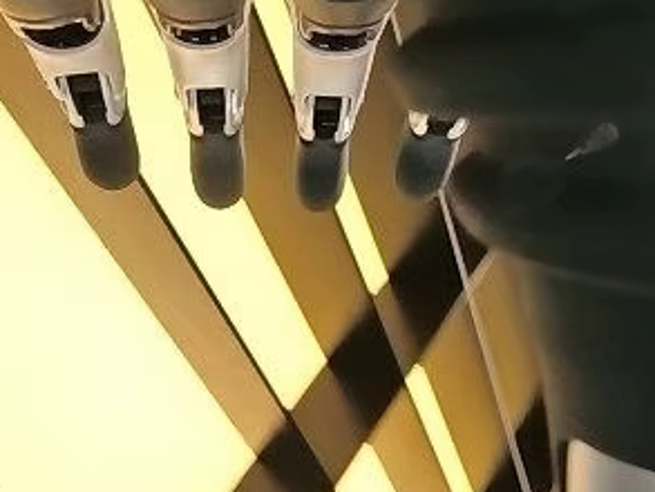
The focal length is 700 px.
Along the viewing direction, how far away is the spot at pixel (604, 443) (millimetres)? 86 millimetres
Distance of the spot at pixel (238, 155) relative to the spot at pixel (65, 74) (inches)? 2.1 inches
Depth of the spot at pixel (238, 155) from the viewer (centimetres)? 18.3 centimetres
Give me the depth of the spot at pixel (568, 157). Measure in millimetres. 68 millimetres
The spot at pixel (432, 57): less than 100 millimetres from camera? yes
